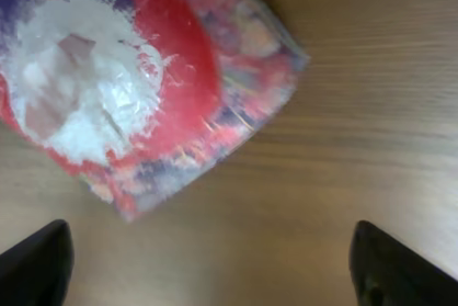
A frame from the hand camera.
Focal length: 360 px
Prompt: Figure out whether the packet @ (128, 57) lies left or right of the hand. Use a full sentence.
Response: From the hand's current position, the packet @ (128, 57) is to the left.

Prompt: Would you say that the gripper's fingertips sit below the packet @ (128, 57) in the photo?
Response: Yes.

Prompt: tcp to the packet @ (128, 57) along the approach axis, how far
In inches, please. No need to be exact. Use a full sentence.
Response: The along-axis distance from the fingertips to the packet @ (128, 57) works out to 2 in.

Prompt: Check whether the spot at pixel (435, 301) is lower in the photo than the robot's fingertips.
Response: Yes.

